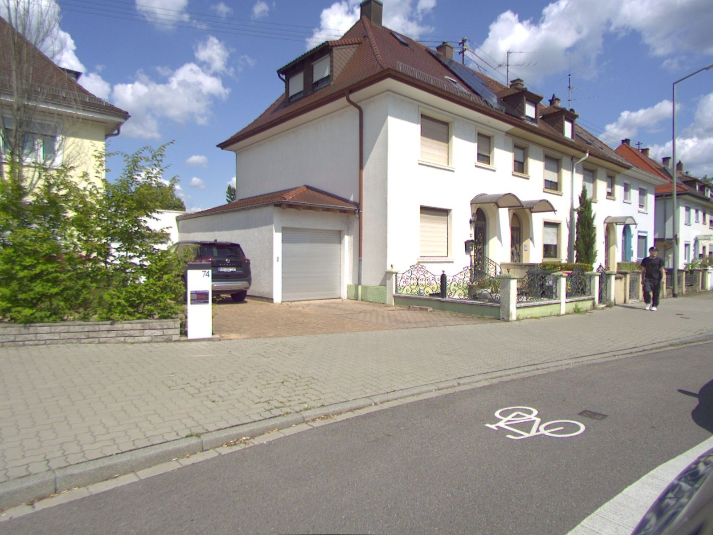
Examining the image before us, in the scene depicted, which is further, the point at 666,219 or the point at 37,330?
the point at 666,219

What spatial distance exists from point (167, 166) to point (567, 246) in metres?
19.1

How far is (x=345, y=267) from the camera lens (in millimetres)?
14177

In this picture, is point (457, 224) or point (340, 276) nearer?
point (340, 276)

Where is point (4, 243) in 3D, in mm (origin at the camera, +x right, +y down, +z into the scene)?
(-5125, -331, 6152)

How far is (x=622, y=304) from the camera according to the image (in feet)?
45.5

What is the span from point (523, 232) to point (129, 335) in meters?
16.1

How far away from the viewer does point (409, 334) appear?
8.10m

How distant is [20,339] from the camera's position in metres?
5.93

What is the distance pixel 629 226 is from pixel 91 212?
2866cm

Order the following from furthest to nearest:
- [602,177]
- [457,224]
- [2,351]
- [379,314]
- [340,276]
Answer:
[602,177]
[457,224]
[340,276]
[379,314]
[2,351]

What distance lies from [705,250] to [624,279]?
103ft

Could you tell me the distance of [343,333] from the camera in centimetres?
793

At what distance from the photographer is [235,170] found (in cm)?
1976

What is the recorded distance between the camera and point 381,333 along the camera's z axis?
804 cm

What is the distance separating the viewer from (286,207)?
1216cm

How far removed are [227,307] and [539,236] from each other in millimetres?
13879

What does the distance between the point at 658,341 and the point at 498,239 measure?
28.3ft

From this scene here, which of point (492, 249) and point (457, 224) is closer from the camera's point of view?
point (457, 224)

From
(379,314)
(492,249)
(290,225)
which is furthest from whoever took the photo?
(492,249)

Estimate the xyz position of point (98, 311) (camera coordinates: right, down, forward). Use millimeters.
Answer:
(-3813, 628, 6341)

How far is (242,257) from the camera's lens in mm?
11894

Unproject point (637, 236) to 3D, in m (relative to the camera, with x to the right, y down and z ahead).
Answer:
(16.65, -1.77, 27.31)
